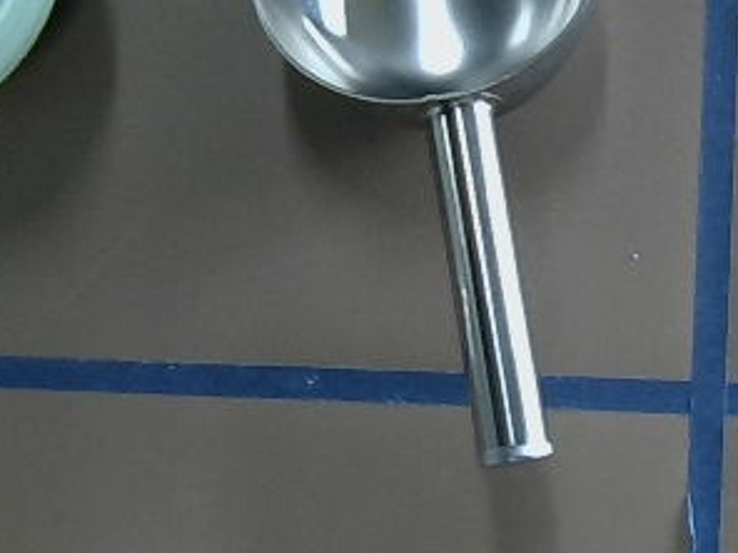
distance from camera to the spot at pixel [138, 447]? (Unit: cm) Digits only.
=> 36.2
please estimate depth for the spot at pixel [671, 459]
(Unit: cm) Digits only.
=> 32.6
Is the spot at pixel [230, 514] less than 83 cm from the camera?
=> yes
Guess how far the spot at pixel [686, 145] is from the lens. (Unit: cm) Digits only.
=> 33.2
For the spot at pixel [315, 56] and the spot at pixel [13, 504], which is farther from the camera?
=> spot at pixel [13, 504]
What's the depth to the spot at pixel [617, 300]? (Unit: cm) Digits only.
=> 33.3
